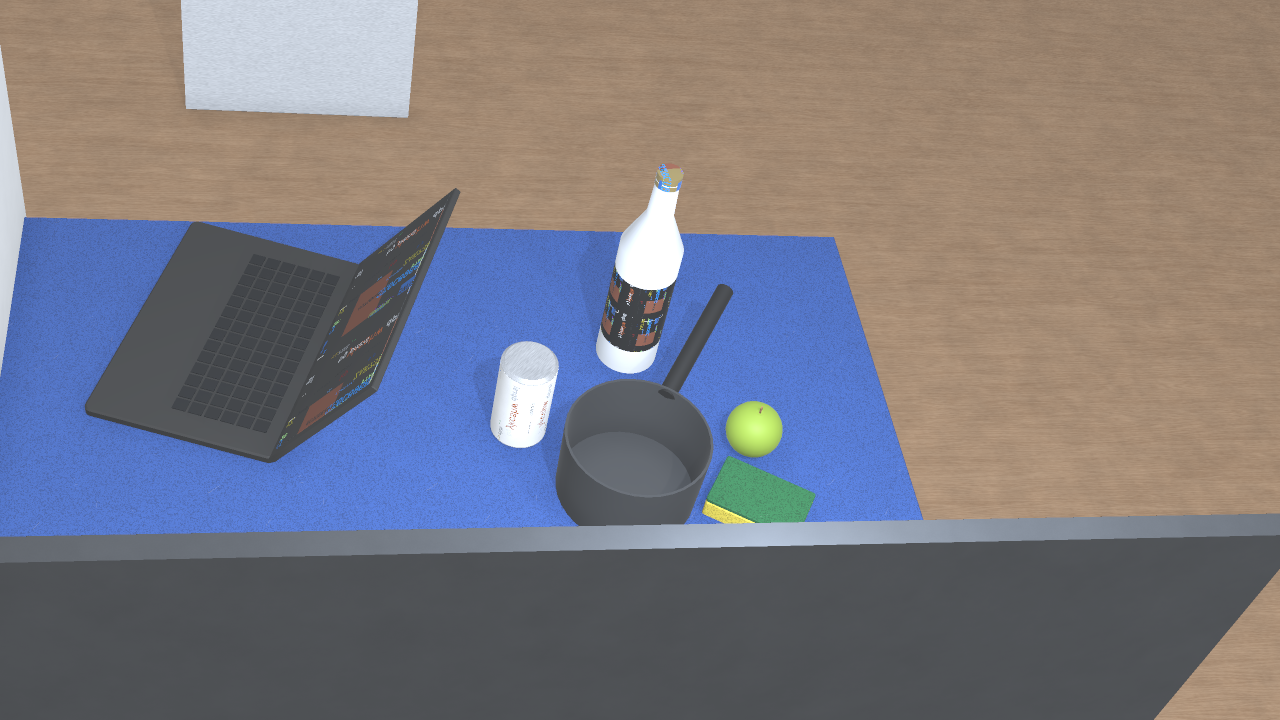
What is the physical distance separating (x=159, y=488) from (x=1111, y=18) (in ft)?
10.073

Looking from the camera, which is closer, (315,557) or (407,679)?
(315,557)

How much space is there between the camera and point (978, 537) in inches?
45.29

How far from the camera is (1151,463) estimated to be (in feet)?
9.977

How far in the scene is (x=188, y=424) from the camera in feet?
5.857

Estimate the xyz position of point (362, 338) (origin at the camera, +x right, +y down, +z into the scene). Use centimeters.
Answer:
(-31.2, -2.4, 178.2)

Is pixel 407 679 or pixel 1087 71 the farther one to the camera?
pixel 1087 71

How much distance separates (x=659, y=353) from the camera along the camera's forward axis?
2.001m

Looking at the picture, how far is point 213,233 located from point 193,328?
0.532 ft

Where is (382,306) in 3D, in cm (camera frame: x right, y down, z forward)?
(-29.2, -6.1, 180.0)

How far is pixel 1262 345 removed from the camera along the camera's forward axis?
3323 millimetres

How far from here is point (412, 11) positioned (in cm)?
312.2

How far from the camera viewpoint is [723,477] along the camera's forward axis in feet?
6.053

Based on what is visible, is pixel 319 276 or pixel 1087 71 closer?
pixel 319 276

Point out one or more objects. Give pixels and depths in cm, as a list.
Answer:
- pot (639, 444): 189.1 cm
- bottle (643, 280): 184.8 cm

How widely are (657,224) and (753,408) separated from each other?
252 millimetres

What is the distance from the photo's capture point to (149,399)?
70.82 inches

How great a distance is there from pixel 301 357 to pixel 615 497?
43.0 cm
